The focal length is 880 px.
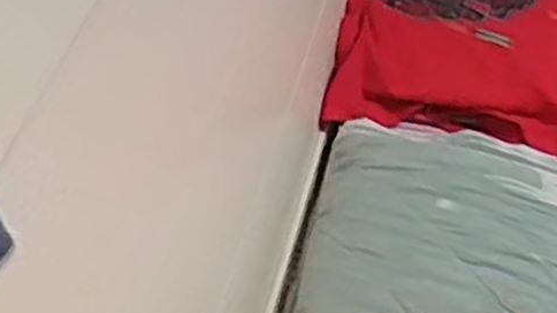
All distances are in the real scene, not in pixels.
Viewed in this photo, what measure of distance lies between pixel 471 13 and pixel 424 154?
345mm

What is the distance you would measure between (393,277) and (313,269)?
0.275ft

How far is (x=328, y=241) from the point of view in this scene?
3.118 feet

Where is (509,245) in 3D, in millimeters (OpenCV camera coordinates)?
(254, 99, 952)

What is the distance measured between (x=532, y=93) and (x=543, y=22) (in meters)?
0.188

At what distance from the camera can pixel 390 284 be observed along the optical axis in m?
0.902

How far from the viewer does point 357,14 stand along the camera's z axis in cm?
126.7

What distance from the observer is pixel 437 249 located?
3.062 ft

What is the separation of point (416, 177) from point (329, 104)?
220 mm

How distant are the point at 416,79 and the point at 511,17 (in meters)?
0.236

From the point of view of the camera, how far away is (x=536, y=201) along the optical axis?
1.006 meters

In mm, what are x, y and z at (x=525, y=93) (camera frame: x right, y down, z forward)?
(342, -86, 1185)

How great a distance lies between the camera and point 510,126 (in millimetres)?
1152

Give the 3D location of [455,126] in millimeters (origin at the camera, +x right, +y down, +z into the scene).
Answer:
(239, -41, 1174)

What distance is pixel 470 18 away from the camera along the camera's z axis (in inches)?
50.10

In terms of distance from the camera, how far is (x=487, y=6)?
129.9 centimetres

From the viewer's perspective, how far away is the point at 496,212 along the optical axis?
97.9cm

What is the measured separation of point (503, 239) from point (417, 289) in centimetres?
12.8
